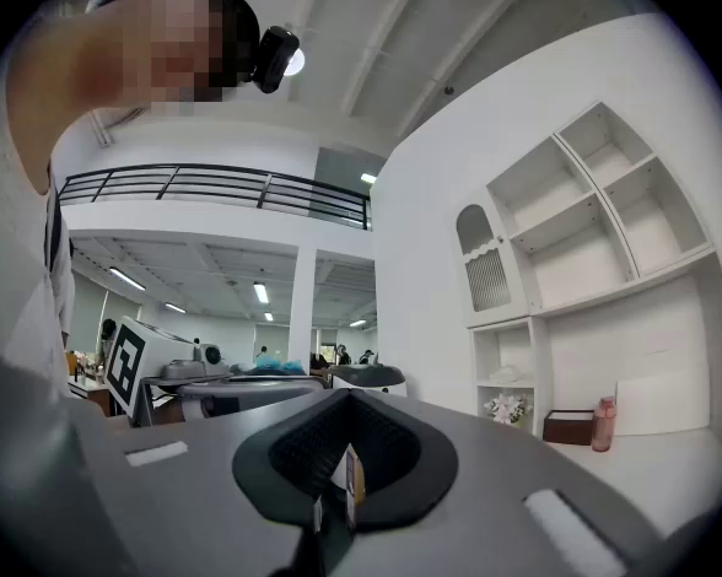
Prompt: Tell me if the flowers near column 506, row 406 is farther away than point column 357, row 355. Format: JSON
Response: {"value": false}

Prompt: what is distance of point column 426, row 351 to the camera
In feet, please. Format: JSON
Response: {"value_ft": 4.7}

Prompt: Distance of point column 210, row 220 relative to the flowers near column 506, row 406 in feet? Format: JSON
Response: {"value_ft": 9.7}

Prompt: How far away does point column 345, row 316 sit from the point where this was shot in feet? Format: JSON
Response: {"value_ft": 17.7}

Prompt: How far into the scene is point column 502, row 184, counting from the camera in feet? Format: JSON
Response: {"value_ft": 2.4}

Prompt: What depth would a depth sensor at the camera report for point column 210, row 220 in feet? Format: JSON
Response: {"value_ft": 5.8}

